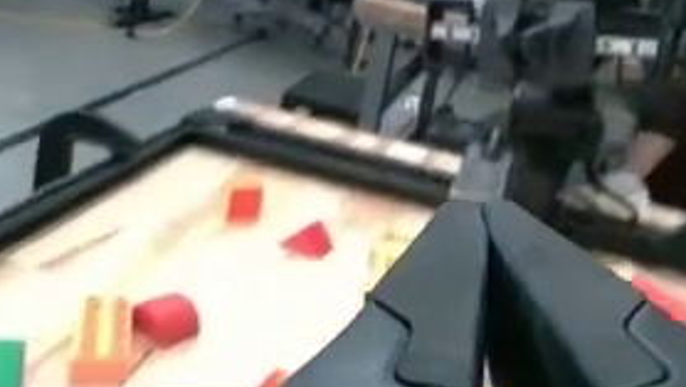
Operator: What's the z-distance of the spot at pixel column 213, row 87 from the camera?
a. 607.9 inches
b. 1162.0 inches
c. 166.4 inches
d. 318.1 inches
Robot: c
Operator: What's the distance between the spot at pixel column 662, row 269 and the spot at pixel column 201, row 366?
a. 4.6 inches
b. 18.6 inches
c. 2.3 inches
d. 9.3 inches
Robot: b
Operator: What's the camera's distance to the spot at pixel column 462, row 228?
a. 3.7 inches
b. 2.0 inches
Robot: a
